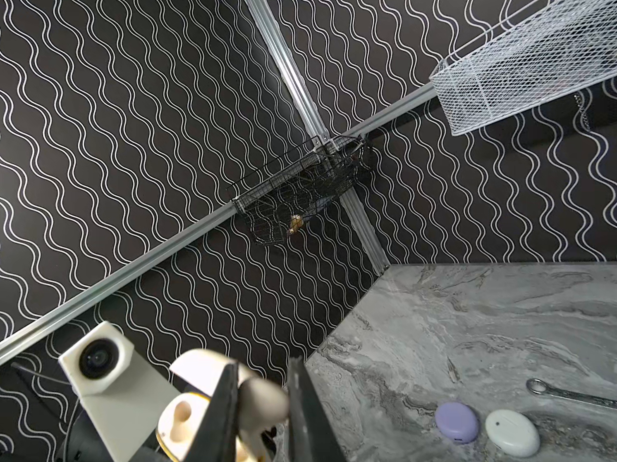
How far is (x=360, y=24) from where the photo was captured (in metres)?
0.660

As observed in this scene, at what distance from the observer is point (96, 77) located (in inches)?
19.46

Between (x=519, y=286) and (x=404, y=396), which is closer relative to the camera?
(x=404, y=396)

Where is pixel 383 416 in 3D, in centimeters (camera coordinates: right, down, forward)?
(11.4, 27.9, 48.1)

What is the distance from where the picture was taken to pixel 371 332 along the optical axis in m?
0.671

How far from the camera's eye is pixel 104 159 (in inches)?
19.42

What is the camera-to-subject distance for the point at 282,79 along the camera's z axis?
0.815m

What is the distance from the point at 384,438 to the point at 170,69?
0.791 m

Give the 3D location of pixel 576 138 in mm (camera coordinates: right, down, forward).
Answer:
(444, -149, 548)

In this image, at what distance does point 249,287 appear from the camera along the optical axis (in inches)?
26.58

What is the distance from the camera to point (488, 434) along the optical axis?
1.279 feet

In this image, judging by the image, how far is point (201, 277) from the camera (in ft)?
1.974

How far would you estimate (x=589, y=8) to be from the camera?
1.374ft

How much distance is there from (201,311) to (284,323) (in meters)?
0.227

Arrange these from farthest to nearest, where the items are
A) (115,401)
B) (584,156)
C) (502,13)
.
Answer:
(584,156), (502,13), (115,401)

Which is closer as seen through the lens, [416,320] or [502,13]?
[502,13]

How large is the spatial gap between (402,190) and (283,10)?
577 mm

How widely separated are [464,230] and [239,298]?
1.863ft

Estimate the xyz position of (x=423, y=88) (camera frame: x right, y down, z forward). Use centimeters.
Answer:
(22.9, -27.8, 61.0)

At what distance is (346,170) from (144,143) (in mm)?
512

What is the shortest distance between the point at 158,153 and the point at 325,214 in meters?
0.494

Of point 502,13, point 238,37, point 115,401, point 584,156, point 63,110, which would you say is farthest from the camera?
point 238,37
